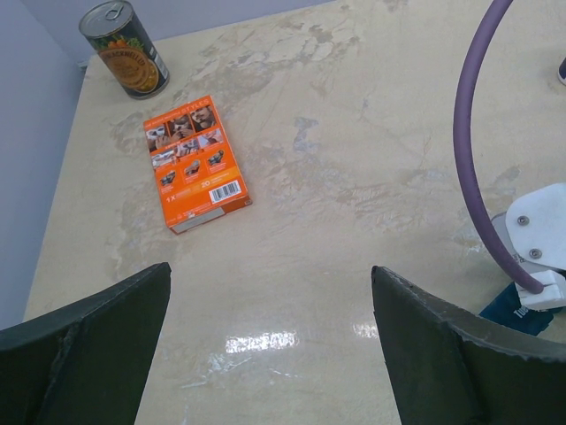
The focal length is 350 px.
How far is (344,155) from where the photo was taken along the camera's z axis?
1.371 ft

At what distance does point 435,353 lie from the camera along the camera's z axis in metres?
0.09

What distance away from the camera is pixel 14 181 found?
43.6cm

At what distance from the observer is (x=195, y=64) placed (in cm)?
54.1

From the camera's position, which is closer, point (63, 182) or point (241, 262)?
point (241, 262)

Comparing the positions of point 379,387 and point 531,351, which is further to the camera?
point 379,387

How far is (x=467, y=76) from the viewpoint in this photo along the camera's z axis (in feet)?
0.49

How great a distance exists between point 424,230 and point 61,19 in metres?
0.63

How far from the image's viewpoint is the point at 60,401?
0.249 ft

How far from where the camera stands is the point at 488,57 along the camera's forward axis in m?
0.45

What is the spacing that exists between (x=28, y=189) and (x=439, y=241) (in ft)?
1.68

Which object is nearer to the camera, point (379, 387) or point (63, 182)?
point (379, 387)

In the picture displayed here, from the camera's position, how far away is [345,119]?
0.44m

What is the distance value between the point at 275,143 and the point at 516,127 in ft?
0.94

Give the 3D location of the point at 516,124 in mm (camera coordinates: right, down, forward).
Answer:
(267, -106, 398)

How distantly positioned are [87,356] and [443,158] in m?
0.40

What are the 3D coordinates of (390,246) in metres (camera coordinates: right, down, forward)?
(0.106, 0.032, 0.358)

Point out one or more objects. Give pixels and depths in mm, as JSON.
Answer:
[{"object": "can", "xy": [124, 49], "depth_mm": 452}, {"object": "orange box", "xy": [193, 164], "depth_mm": 418}]
